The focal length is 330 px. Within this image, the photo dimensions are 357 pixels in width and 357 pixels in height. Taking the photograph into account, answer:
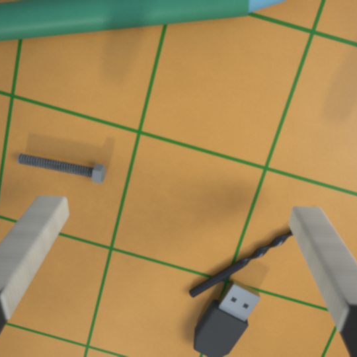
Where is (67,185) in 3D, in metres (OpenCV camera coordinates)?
(-0.042, 0.003, 0.129)

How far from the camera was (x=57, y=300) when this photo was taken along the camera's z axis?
5.55 inches

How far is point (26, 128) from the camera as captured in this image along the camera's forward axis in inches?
4.92

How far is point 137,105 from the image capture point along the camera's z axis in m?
0.120

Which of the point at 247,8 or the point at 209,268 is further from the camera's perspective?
the point at 209,268

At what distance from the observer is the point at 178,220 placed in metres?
0.128

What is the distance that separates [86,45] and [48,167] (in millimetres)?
45

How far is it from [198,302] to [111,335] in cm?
4.1

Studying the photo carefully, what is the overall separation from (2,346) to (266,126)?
0.478 ft

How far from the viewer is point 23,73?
0.395 feet

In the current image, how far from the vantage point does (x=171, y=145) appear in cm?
12.2

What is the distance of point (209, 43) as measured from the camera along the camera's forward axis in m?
0.113

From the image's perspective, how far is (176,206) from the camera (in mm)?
127

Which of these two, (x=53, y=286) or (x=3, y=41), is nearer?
(x=3, y=41)

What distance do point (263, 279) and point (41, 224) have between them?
0.281 feet

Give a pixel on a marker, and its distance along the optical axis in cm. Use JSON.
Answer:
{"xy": [82, 16], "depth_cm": 10.4}

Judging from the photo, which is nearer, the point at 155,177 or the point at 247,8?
the point at 247,8

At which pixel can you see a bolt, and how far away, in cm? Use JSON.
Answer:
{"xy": [65, 167], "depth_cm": 12.2}

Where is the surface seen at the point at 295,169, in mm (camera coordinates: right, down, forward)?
(42, -3, 120)

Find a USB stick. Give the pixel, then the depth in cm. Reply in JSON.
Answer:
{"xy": [225, 320], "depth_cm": 12.9}
